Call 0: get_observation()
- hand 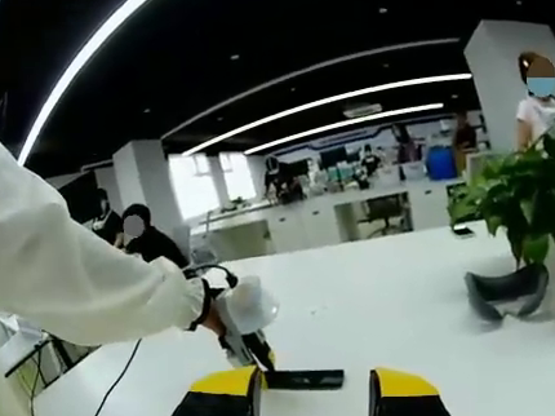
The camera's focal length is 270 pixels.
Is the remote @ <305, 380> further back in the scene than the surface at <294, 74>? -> nope
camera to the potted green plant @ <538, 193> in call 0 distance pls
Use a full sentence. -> Looking through the camera, the potted green plant @ <538, 193> in call 0 is about 30.7 cm away.
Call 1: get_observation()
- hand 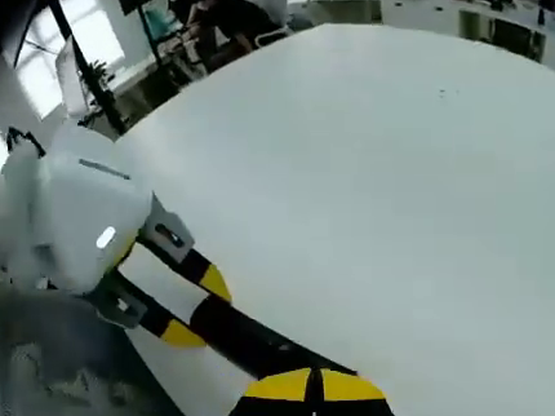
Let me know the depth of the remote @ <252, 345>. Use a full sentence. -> The distance between the lens and the remote @ <252, 345> is 19.1 cm.
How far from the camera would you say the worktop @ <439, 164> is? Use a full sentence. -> In camera coordinates, the worktop @ <439, 164> has a depth of 28.5 cm.
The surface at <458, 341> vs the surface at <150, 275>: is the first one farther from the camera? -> nope
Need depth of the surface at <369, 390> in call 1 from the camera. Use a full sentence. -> Relative to the camera, the surface at <369, 390> in call 1 sits at a depth of 7.5 cm.
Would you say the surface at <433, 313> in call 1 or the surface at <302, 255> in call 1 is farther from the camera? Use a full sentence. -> Between the surface at <433, 313> in call 1 and the surface at <302, 255> in call 1, the one lying at greater depth is the surface at <302, 255> in call 1.
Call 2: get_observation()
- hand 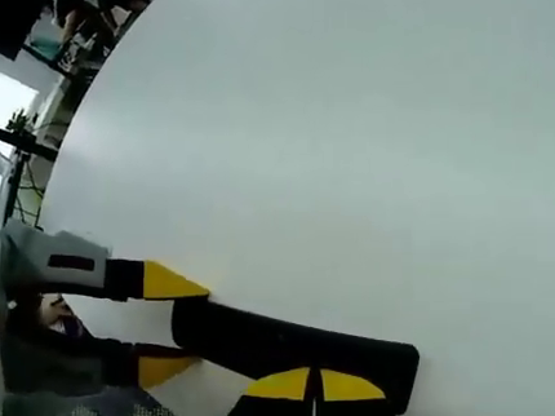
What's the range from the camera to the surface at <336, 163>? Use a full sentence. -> The distance between the lens and the surface at <336, 163> is 15.8 cm.
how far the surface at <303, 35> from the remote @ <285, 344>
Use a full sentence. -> As the crow flies, the surface at <303, 35> to the remote @ <285, 344> is 24.0 cm.
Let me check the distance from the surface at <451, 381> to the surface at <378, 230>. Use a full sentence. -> Measured point to point, the surface at <451, 381> and the surface at <378, 230> are 9.0 cm apart.
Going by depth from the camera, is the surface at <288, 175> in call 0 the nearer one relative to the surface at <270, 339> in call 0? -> nope
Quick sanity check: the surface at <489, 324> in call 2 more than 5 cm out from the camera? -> yep
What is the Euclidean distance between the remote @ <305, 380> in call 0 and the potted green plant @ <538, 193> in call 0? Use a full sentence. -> The real-world distance between the remote @ <305, 380> in call 0 and the potted green plant @ <538, 193> in call 0 is approximately 52.2 cm.
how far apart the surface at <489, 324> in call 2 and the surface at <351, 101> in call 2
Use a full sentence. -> The surface at <351, 101> in call 2 lies at a distance from the surface at <489, 324> in call 2 of about 15.6 cm.
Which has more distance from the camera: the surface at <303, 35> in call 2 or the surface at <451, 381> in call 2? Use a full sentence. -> Between the surface at <451, 381> in call 2 and the surface at <303, 35> in call 2, the object deeper in the scene is the surface at <303, 35> in call 2.
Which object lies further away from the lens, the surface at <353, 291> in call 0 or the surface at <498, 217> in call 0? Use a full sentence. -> For the surface at <353, 291> in call 0 versus the surface at <498, 217> in call 0, the deeper object is the surface at <353, 291> in call 0.
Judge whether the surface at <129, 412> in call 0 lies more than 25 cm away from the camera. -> yep
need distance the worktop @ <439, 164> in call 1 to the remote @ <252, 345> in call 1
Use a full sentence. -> From the worktop @ <439, 164> in call 1 to the remote @ <252, 345> in call 1 it is 28.5 cm.
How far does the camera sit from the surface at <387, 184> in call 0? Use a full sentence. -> The camera sees the surface at <387, 184> in call 0 at a depth of 298.8 cm.
